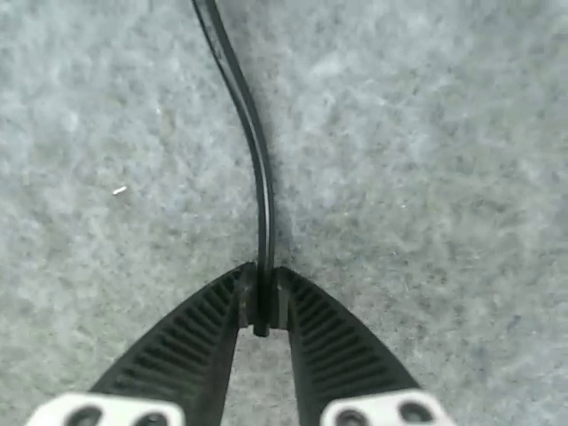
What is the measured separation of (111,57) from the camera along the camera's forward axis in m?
0.10

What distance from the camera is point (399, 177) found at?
0.12 meters

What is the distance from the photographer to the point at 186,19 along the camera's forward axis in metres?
0.10

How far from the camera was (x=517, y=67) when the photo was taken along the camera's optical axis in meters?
0.11

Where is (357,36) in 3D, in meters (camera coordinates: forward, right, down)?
(0.102, 0.016, -0.045)

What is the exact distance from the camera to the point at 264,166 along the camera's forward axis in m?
0.11

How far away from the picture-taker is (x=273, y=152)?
0.11m

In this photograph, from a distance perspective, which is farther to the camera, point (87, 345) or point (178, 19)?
point (87, 345)

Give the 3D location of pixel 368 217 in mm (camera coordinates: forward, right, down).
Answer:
(120, 23, 1)

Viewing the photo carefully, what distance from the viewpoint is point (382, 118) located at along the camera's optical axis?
11.0 centimetres

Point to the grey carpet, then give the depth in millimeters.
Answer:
[443, 133], 113 millimeters

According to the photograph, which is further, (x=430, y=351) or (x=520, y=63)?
(x=430, y=351)

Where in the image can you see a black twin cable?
(256, 160)

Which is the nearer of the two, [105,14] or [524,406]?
[105,14]

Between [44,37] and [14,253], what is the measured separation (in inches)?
2.37

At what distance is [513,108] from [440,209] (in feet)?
0.11

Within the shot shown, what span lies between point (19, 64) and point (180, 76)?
39 mm

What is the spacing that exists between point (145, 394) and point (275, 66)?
81mm

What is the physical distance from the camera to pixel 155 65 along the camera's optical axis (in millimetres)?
100
